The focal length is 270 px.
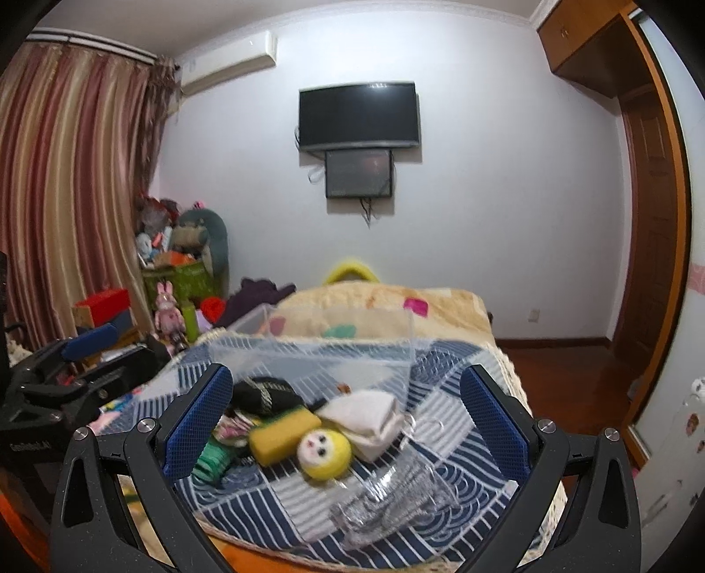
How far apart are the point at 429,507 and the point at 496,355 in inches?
11.18

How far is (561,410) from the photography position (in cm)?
100.2

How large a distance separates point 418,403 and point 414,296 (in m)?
0.657

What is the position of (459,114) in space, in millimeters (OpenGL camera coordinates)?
(711, 1097, -1307)

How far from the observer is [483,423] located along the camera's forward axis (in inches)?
3.40

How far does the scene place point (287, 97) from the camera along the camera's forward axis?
1.470m

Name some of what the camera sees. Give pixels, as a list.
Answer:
- clear bag (388, 498)

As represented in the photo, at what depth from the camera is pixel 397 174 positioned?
150.7 cm

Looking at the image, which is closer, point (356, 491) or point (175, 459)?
point (175, 459)

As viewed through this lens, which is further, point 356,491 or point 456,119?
point 456,119

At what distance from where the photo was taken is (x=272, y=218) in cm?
173.7

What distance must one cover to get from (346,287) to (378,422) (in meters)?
0.759

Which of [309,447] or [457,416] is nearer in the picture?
[309,447]

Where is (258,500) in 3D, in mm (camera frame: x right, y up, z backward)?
(-73, -178, -175)

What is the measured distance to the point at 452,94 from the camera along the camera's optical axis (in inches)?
50.00

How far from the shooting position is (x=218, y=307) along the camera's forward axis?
1194mm

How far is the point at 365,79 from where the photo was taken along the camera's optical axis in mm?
1347

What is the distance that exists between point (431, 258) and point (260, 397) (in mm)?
1538
